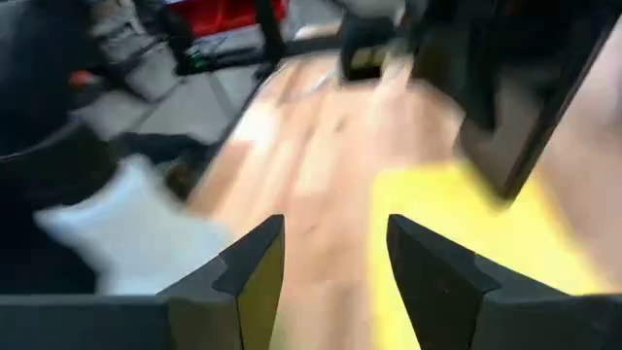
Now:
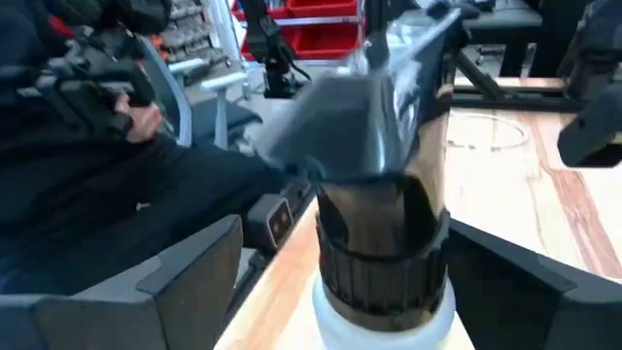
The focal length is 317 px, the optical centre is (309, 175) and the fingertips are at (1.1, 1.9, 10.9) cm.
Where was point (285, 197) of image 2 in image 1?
[178, 162]
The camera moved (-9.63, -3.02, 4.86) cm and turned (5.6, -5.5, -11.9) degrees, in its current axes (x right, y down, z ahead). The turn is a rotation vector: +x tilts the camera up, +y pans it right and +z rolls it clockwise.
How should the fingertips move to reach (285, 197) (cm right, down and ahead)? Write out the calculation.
In image 1: (178, 162)
Lens distortion: small
With the camera's turn undone = (178, 162) rotated by (-5.6, 5.5, 11.9) degrees = (215, 170)
Shift in x = 215 − 285 = -70 px
Pixels from centre = 215 − 309 = -94 px
Depth = (focal length × move right − pixels from centre × move ahead) / shift = (317 × (-9.63) − (-94) × 4.86) / (-70) = (-3052.71 − (-456.84)) / (-70) = -2595.87 / (-70) = 37.1 cm
Right of the camera = (x − centre x) × depth / focal length = (285 − 309) × 37.1 / 317 = -2.8 cm
Down from the camera = (y − centre y) × depth / focal length = (197 − 175) × 37.1 / 317 = 2.6 cm
From the fingertips = (right, down, depth) − fingertips = (-2.8, 2.6, 37.1) − (1.1, 1.9, 10.9) = (-3.9, 0.7, 26.2) cm
If I closed now, would that point be between the fingertips? no
